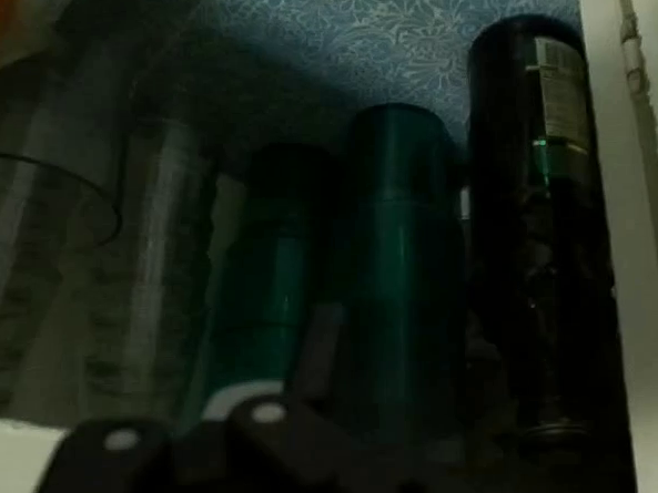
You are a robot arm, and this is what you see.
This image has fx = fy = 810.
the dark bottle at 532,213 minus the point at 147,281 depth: -85 mm.
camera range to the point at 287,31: 460 mm.
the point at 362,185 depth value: 501 mm.
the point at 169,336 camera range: 469 mm.
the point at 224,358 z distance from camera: 489 mm.
